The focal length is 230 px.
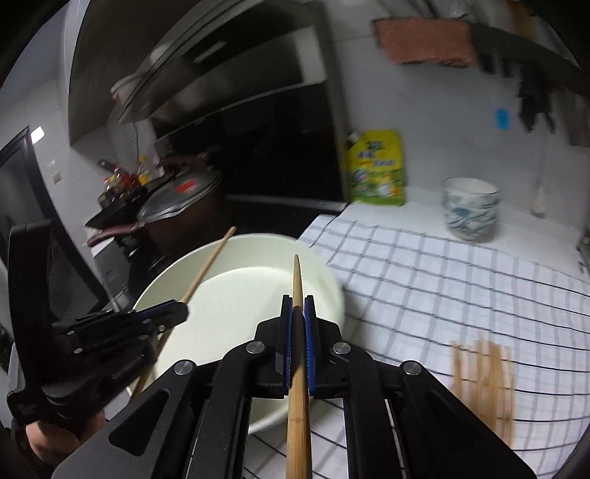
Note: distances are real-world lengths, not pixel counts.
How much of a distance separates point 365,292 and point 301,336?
23.9cm

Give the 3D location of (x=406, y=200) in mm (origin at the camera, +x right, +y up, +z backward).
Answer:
(260, 120, -484)

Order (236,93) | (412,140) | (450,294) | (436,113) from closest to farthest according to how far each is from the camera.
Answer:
(450,294) < (436,113) < (412,140) < (236,93)

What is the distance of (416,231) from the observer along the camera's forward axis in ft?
1.218

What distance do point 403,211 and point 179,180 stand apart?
18.84 inches

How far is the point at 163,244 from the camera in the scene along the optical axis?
0.381 meters

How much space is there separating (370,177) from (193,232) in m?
0.394

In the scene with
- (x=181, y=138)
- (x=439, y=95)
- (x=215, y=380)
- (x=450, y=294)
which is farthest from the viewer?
(x=181, y=138)

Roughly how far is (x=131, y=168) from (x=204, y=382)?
5.440 ft

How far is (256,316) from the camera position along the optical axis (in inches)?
11.45

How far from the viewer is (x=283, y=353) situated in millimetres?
79

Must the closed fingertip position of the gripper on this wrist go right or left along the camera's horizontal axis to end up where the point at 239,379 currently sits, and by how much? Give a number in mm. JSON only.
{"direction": "left", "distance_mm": 19}

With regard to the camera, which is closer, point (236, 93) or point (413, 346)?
point (413, 346)

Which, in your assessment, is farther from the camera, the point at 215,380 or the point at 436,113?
the point at 436,113

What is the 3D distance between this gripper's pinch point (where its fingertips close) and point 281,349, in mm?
48

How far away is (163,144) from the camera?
780 mm

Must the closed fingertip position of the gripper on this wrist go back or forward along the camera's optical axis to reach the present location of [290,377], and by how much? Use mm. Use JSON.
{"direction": "back", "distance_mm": 54}

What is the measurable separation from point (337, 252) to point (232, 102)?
47.6cm

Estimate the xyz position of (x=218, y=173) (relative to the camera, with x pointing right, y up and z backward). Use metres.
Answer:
(-0.154, 0.153, -0.411)

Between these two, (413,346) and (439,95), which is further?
(439,95)

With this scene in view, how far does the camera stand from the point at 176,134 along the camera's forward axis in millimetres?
691

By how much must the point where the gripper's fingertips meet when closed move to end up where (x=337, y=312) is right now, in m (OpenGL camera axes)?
(0.038, -0.022, -0.079)

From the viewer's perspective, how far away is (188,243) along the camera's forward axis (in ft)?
1.240

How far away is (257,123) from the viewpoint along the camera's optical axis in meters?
0.498

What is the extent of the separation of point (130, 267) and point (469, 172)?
0.900 meters

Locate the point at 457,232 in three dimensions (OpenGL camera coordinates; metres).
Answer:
(0.297, 0.034, -0.341)

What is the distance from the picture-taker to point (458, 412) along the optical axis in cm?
4.1
